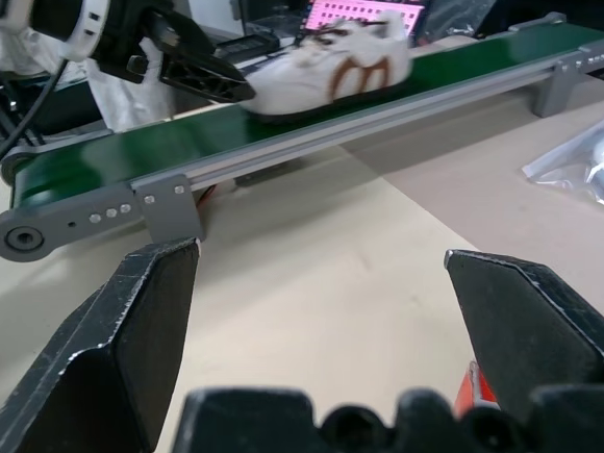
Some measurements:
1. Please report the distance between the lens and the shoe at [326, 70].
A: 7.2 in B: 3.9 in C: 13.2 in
C
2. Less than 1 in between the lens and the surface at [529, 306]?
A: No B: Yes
A
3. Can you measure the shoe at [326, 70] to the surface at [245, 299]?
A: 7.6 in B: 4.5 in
A
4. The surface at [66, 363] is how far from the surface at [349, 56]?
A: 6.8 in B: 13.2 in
B
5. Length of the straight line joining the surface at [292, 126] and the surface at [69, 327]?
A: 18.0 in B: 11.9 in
B
